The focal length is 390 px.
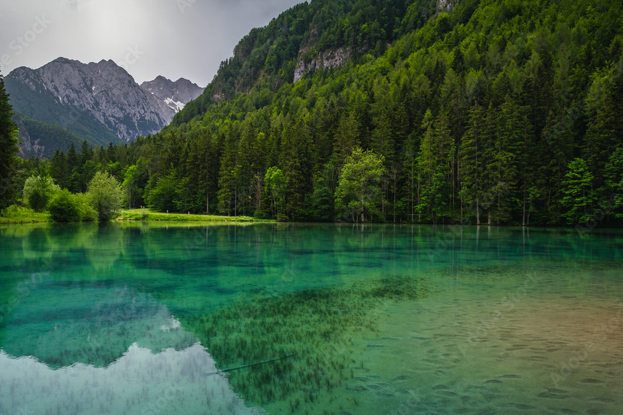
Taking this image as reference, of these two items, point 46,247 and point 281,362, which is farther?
point 46,247

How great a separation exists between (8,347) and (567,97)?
8774cm

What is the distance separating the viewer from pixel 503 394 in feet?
19.0

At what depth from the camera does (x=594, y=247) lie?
30463 millimetres

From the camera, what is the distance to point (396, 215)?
252ft

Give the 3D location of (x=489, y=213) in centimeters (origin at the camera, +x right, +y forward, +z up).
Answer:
(2961, 6591, -107)

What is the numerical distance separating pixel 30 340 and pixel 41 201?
223 feet

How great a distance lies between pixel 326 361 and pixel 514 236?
41.7m

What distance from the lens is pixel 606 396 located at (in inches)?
229

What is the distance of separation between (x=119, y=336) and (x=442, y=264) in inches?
644

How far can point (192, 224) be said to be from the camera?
6535 cm

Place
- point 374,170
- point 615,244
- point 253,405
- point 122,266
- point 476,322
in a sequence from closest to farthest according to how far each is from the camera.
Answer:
point 253,405 → point 476,322 → point 122,266 → point 615,244 → point 374,170

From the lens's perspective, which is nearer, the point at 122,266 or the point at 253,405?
the point at 253,405

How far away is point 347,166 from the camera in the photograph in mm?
74189

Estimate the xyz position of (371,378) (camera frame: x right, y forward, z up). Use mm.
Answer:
(975, 6285, -2789)

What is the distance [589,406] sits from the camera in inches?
215

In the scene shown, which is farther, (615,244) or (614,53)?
(614,53)

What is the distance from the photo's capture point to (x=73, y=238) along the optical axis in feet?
105

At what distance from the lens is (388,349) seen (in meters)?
7.77

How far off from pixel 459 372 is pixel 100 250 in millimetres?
24270

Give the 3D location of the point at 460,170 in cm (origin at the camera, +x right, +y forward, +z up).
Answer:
(2633, 6994, 651)

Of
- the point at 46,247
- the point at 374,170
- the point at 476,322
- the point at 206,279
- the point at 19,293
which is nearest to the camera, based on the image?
the point at 476,322

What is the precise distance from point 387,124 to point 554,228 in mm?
35771
